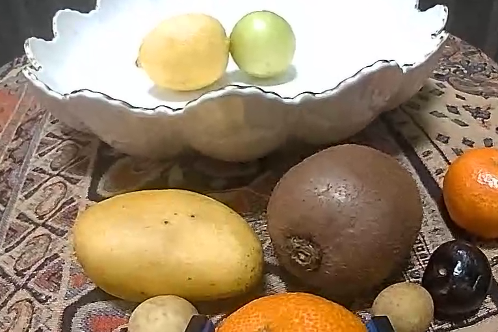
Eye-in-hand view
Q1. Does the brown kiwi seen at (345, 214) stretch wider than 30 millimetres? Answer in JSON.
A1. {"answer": true}

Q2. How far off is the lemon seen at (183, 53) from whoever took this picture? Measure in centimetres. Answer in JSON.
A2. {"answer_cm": 22.6}

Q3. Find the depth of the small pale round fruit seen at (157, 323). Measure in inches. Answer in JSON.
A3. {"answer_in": 4.9}

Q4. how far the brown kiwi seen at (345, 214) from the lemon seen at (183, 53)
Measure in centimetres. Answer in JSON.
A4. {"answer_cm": 16.3}

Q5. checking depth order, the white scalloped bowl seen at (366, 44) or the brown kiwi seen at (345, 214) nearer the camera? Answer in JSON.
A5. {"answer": "brown kiwi"}

